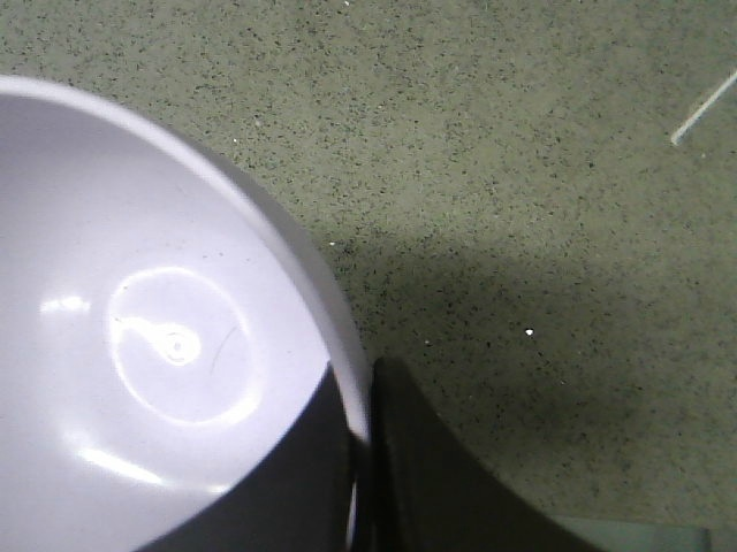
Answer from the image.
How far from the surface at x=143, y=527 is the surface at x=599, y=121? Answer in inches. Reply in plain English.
The estimated distance from the surface at x=143, y=527 to the surface at x=599, y=121 is 14.1 inches.

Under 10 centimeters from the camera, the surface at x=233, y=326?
no

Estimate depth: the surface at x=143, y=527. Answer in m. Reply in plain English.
The distance from the camera to the surface at x=143, y=527 is 0.154 meters.

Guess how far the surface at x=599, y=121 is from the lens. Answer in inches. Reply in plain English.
Along the camera's viewing axis, the surface at x=599, y=121 is 15.1 inches out.

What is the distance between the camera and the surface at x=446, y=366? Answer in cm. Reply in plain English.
The surface at x=446, y=366 is at a depth of 34.6 centimeters.

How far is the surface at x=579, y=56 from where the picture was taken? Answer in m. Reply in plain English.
Relative to the camera, the surface at x=579, y=56 sits at a depth of 0.398 meters.

